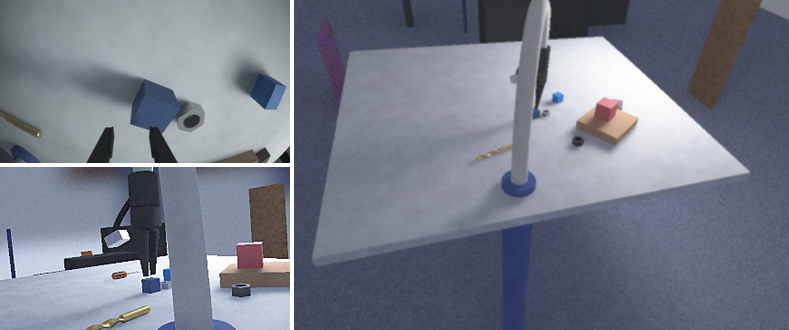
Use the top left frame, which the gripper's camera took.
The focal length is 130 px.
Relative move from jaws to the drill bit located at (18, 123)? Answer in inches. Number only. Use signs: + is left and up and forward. (6.8, -1.9, 1.6)
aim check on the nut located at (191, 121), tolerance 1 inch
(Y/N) N.
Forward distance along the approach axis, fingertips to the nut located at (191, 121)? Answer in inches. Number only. 1.1
